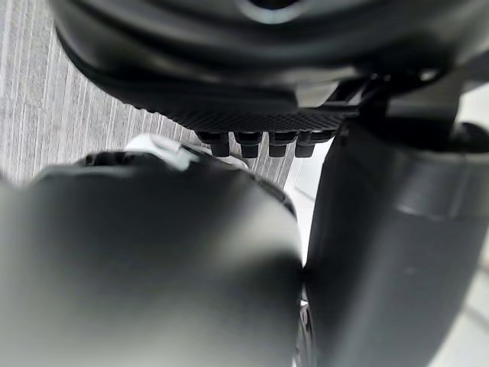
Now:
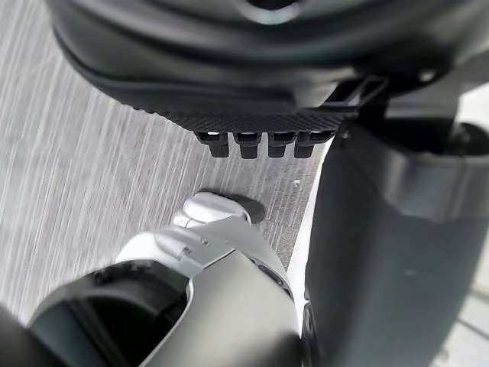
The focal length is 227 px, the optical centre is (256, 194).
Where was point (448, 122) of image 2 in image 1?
on the gripper
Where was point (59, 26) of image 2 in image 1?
on the gripper
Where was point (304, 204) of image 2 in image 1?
[288, 165]
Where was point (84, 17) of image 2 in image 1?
on the gripper
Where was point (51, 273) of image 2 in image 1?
hidden
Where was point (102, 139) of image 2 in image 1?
[73, 96]
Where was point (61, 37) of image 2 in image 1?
on the gripper
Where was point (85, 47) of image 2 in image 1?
on the gripper
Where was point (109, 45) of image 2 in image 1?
on the gripper
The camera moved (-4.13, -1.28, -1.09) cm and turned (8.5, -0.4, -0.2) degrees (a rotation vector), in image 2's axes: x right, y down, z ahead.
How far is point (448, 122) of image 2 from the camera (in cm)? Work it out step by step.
In image 1: it moves with the camera, so can't triangulate
Depth ≈ 4.4 cm
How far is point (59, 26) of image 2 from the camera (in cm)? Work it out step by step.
In image 1: it moves with the camera, so can't triangulate
Depth ≈ 4.2 cm
